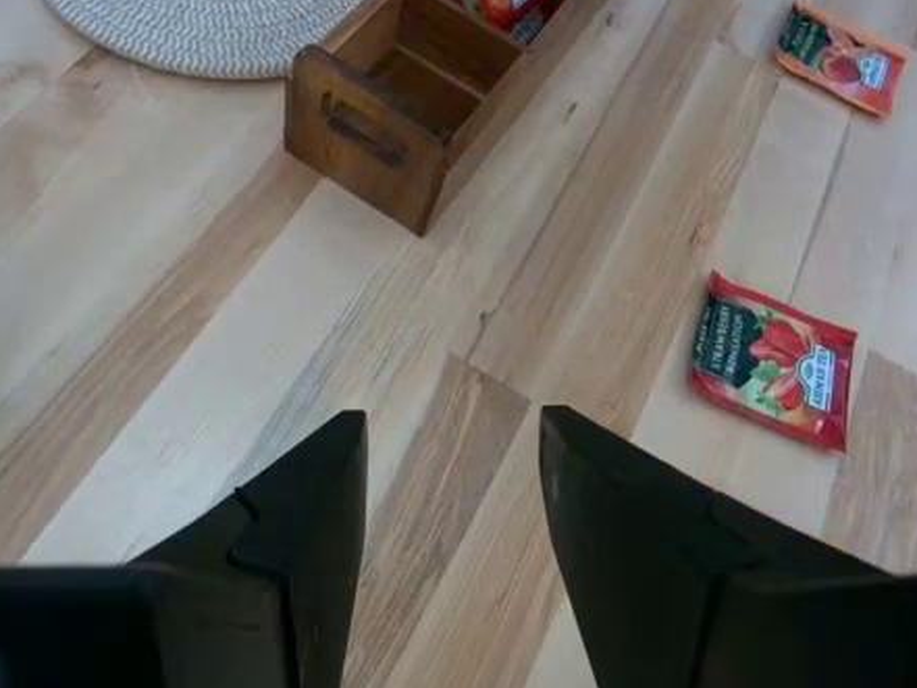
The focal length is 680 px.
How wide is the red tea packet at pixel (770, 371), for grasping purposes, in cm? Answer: 7 centimeters
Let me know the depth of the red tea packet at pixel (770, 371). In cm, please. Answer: 30 centimeters
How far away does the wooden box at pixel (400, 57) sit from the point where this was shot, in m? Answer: 0.34 meters
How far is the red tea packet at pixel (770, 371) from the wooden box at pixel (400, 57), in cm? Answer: 23 centimeters
